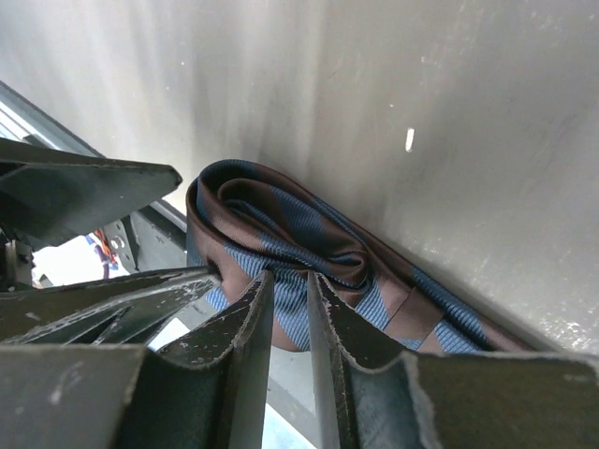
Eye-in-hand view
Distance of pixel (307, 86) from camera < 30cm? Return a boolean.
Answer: true
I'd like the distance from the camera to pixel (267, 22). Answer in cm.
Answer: about 13.3cm
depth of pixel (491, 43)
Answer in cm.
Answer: about 9.2cm
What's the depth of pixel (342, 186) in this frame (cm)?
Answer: about 14.9cm
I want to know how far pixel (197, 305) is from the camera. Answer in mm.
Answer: about 314mm
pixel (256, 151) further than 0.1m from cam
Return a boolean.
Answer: true
